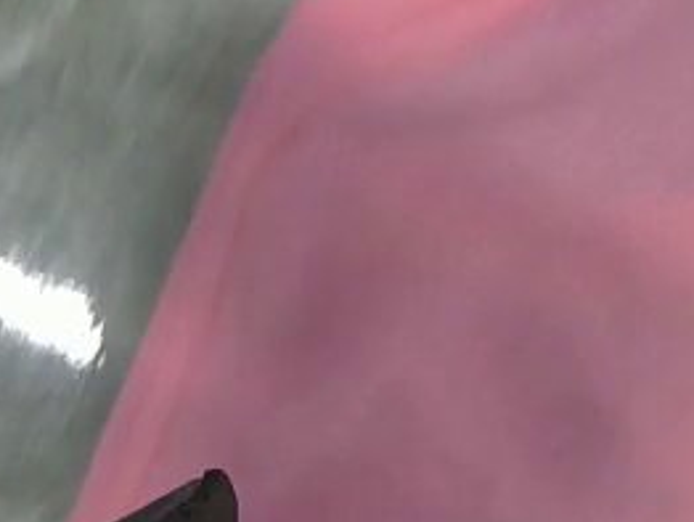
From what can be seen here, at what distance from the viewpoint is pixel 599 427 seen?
8.53 inches

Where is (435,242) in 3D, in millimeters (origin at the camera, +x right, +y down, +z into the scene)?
(18, -3, 206)

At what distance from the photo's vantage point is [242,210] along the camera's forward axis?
0.201 metres

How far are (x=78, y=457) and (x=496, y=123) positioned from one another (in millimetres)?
103

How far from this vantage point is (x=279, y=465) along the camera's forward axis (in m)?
0.212

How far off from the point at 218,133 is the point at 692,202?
9.5cm

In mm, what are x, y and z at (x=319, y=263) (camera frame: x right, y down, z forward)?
(-5, 1, 205)

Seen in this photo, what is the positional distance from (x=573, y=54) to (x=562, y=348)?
59 mm

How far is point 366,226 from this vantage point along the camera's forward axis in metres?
0.204

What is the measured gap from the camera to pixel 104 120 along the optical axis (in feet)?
0.649

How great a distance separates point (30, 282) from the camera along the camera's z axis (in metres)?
0.202

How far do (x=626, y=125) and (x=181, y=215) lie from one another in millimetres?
88

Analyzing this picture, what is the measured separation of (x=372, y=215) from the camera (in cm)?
20.4

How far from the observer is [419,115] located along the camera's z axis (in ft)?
0.658

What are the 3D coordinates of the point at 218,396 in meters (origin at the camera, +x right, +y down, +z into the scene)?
(-0.025, 0.027, 0.208)

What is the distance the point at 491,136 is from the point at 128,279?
0.073 meters

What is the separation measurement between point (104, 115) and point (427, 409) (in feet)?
0.269

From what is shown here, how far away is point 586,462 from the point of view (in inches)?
8.58
